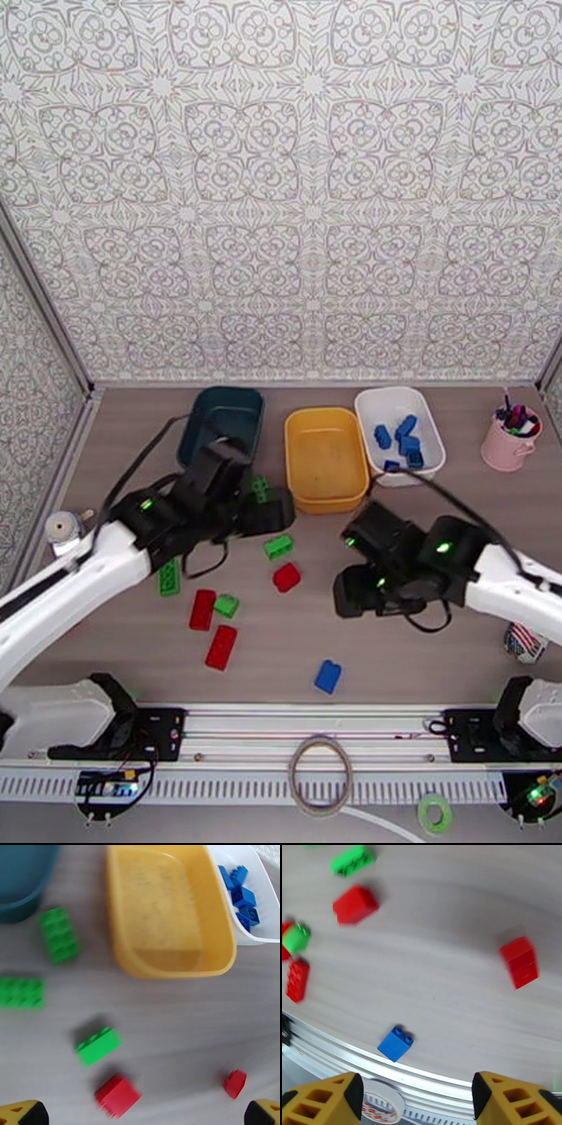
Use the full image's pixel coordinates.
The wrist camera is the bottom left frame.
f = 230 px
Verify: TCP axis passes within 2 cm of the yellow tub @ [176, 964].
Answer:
nope
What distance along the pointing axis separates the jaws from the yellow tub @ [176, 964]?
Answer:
roughly 25.4 cm
